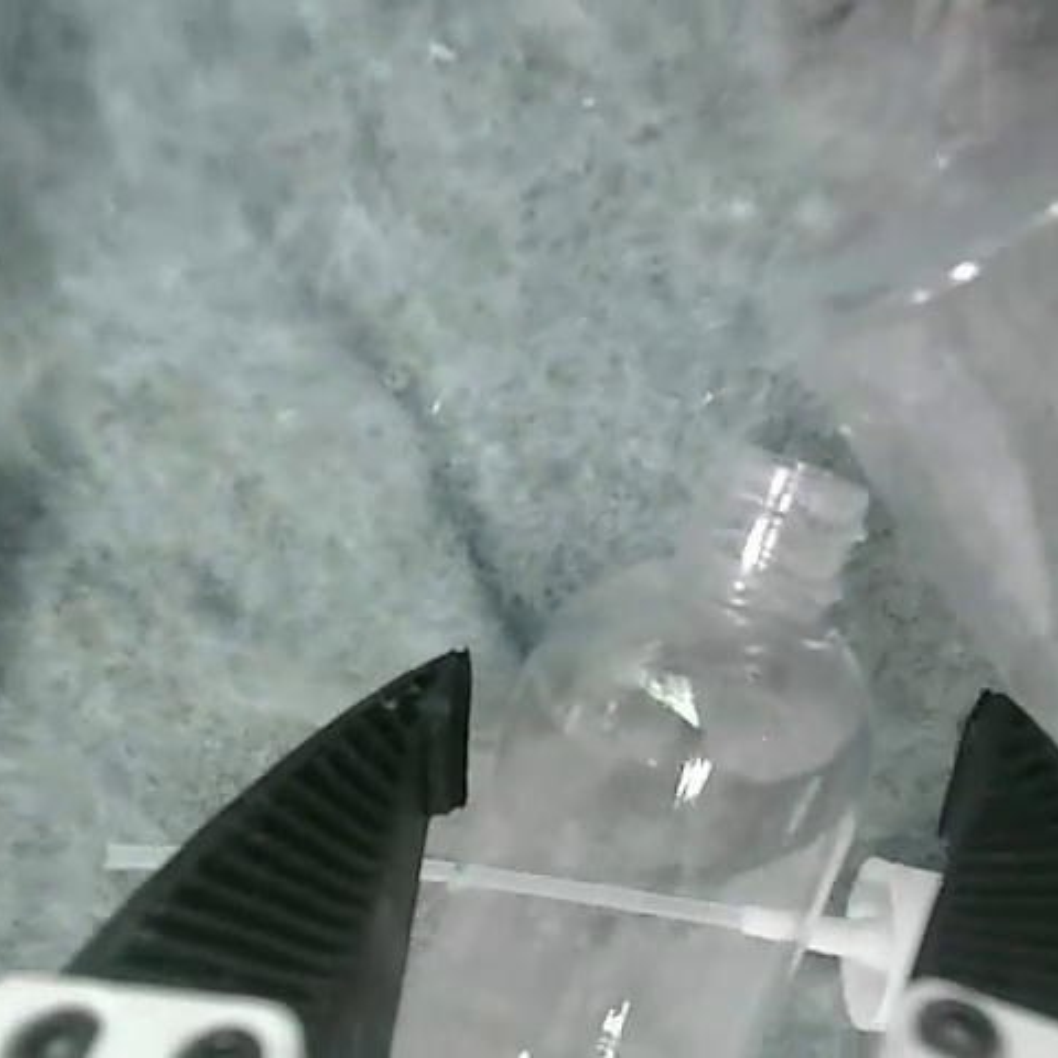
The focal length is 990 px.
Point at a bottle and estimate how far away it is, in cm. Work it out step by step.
Location: (686, 748)
Opposite edges: (507, 723), (844, 848)
Apparent size = √((844 − 507)² + (848 − 723)²) = 359 px
Actual size ≈ 5.4 cm
Depth = focal length × actual size ÷ apparent size = 990 × 5.4 ÷ 359 = 14.9 cm
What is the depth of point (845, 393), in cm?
13.0
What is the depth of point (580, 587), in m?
0.137
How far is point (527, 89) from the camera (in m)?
0.119
